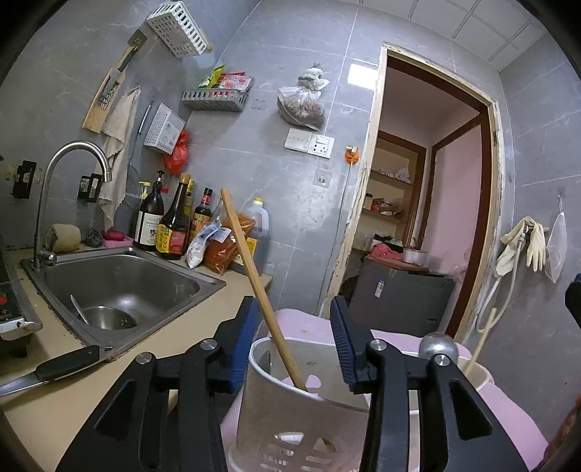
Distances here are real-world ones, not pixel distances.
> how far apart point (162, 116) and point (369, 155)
~76.9 cm
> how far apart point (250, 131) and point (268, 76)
~29.2 cm
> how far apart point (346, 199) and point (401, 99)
~161.4 cm
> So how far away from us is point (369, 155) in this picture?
~76.3 cm
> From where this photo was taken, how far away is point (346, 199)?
~77.1 cm
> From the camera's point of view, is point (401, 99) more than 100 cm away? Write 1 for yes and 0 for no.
1
